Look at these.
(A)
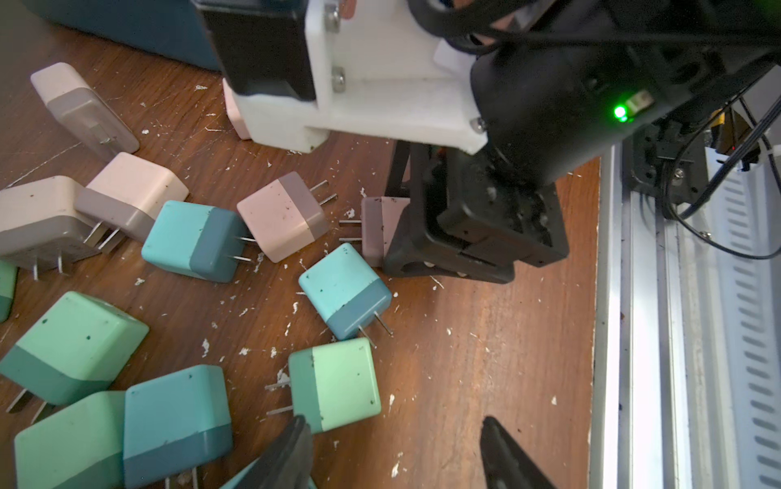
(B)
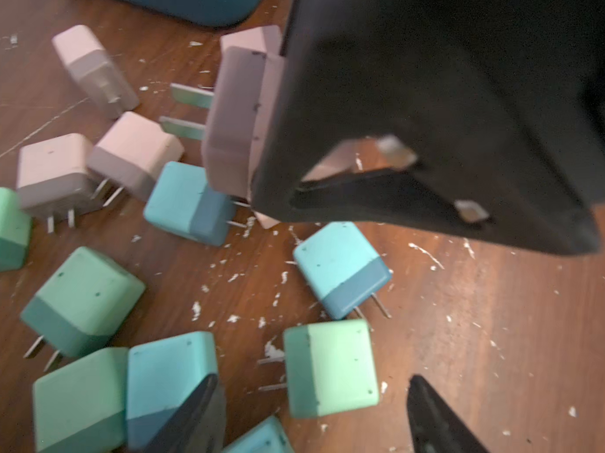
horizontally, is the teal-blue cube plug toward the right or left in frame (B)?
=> Left.
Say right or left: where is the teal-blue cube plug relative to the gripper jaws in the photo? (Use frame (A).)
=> Left.
